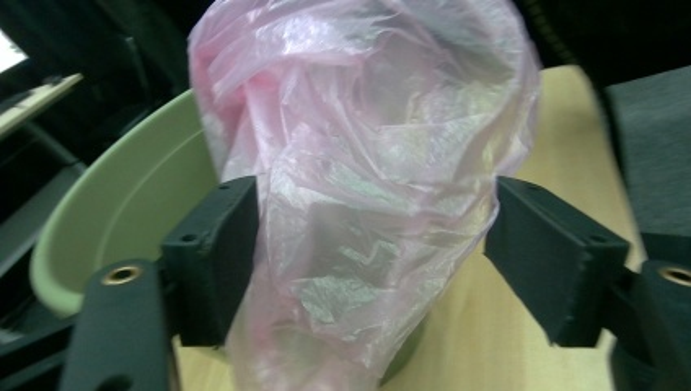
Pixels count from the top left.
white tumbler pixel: Not found.
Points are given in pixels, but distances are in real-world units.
d(the spot at pixel column 171, row 183, the spot at pixel column 92, row 35): 2.443 metres.
the spot at pixel column 163, row 162 camera range: 0.277 metres.
the bucket at column 105, row 220 to the spot at pixel column 87, row 26 dist: 2.491 metres.
